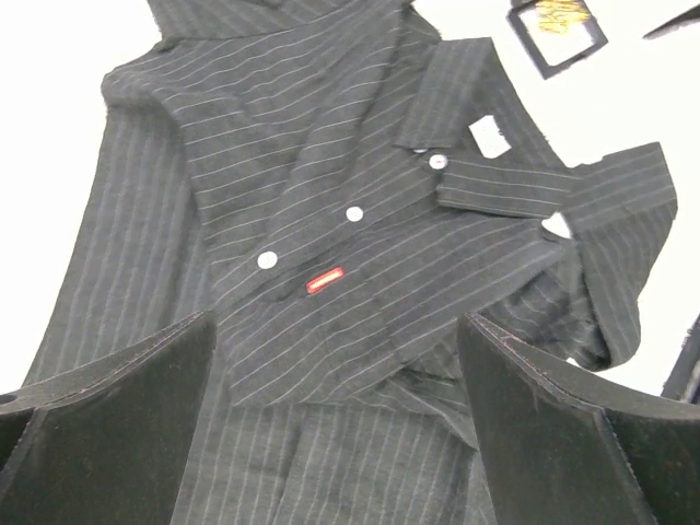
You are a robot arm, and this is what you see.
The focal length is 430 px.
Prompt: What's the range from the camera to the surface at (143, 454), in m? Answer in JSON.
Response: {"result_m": 0.100}

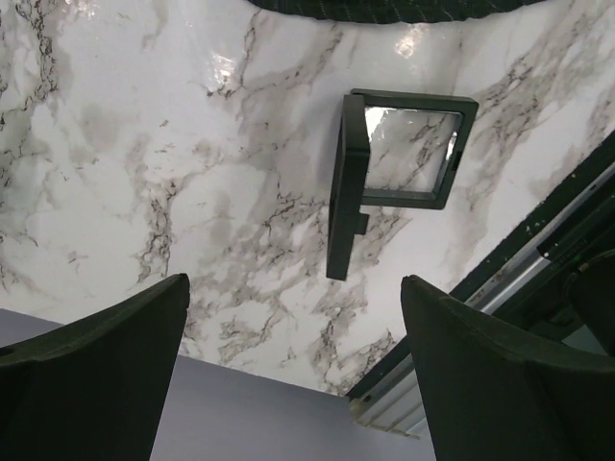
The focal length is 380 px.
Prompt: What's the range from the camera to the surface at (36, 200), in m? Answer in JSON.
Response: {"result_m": 0.247}

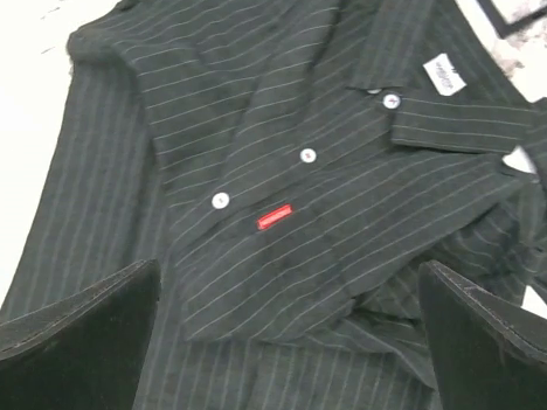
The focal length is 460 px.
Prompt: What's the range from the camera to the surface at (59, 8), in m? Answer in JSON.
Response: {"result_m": 0.408}

